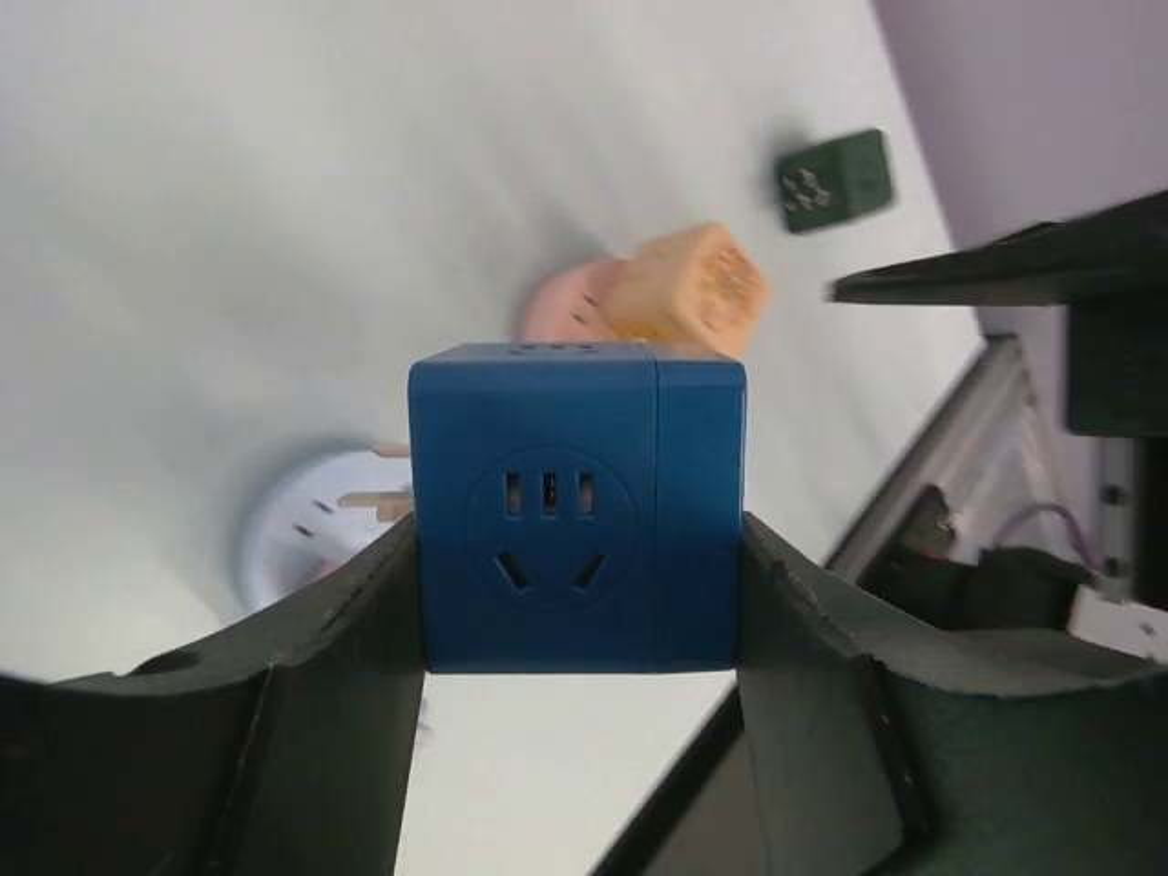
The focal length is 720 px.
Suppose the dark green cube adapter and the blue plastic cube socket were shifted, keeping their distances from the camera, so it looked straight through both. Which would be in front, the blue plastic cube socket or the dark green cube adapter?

the blue plastic cube socket

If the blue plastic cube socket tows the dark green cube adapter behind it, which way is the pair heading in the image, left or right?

left

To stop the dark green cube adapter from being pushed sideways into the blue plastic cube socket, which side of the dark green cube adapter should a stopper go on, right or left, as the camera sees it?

left

